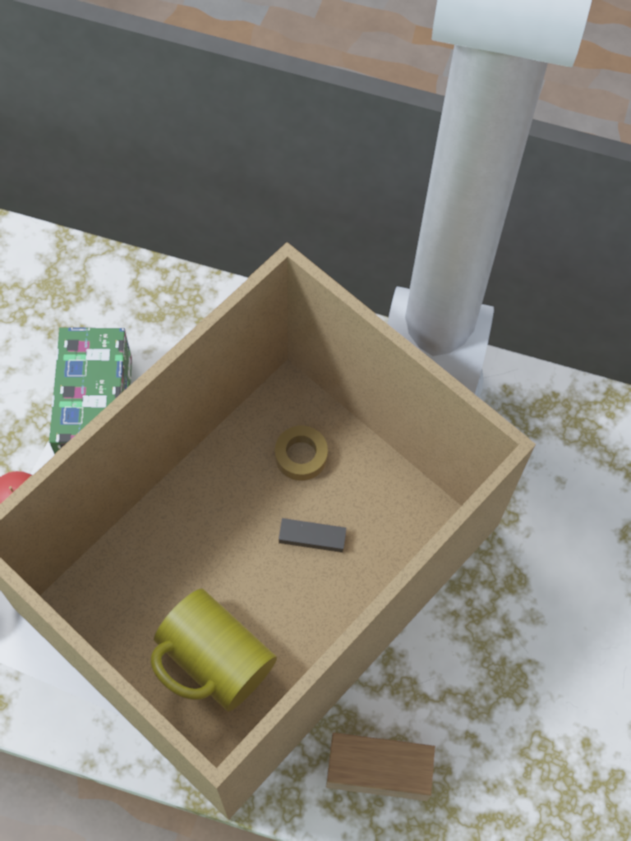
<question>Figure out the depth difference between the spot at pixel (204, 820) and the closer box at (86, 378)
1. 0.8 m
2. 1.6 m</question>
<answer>1.</answer>
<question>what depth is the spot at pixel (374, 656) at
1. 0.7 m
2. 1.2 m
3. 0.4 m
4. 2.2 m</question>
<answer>2.</answer>
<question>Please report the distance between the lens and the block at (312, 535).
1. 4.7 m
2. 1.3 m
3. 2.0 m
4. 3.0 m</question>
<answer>2.</answer>
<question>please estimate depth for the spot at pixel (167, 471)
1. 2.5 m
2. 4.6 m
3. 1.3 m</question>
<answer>3.</answer>
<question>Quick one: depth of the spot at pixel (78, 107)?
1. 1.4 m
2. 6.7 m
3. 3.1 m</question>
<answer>1.</answer>
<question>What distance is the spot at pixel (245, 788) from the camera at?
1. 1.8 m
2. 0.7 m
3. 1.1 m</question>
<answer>3.</answer>
